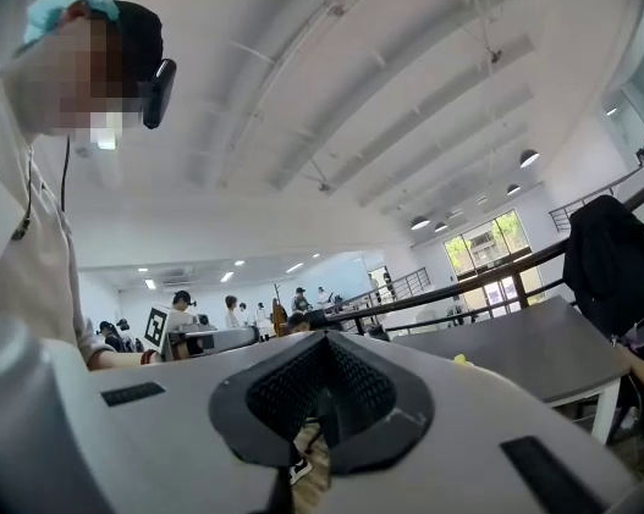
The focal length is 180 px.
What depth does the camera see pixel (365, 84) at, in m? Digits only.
1.72
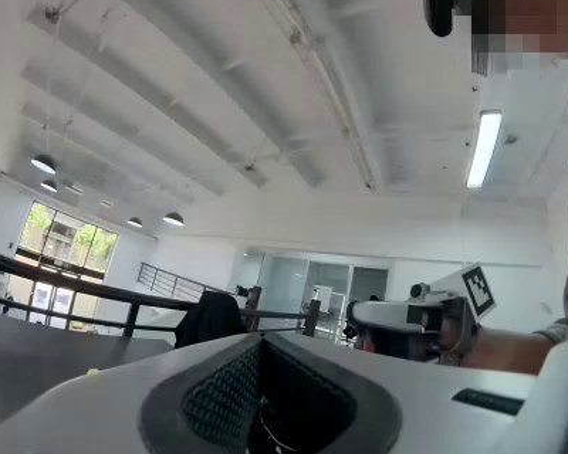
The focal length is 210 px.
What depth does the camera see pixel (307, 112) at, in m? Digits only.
2.45
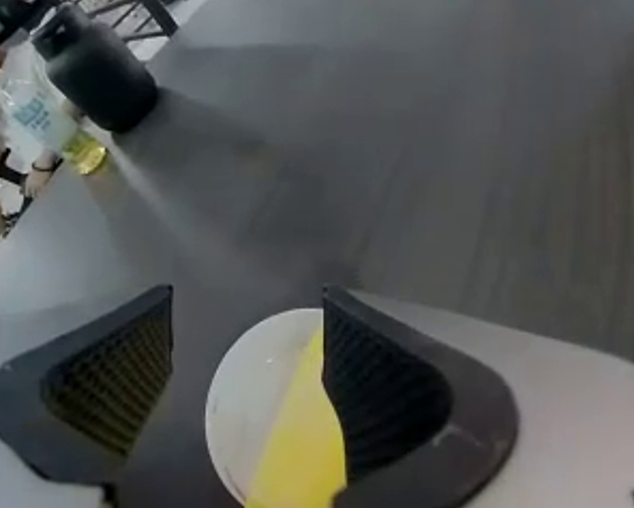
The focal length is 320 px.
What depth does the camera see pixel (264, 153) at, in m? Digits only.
0.33
